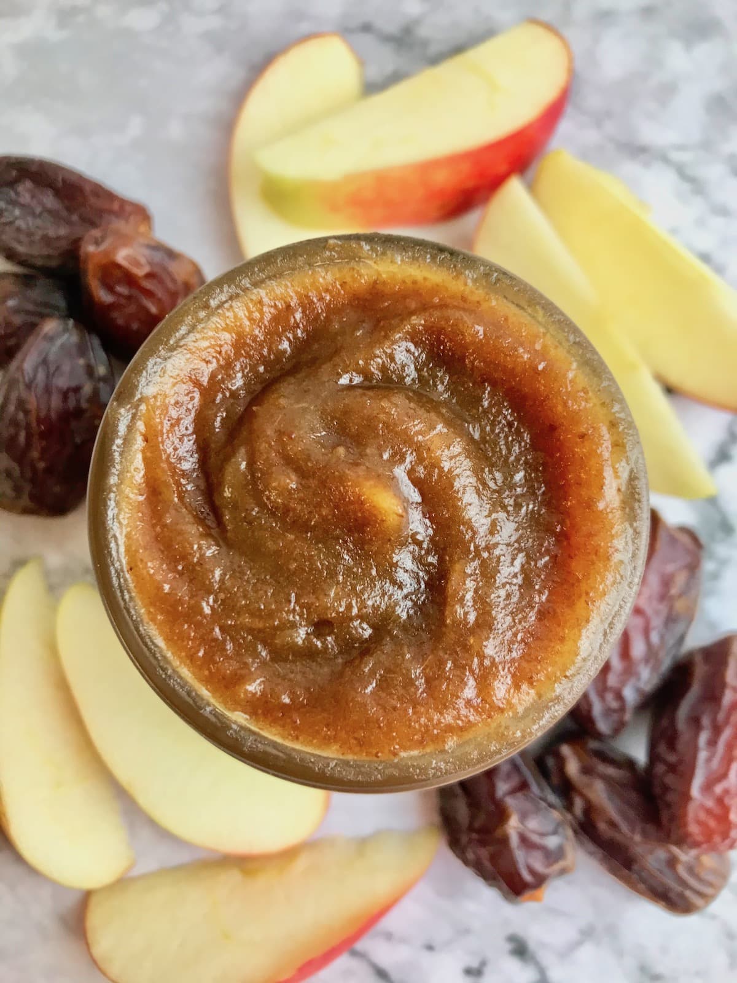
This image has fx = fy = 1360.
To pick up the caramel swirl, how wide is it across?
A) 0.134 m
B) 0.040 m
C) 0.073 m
C)
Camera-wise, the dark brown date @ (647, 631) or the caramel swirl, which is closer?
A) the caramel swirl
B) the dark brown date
A)
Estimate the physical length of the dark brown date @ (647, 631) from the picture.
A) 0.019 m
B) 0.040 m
B)
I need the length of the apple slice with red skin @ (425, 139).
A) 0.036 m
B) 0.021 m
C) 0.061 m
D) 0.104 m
C)
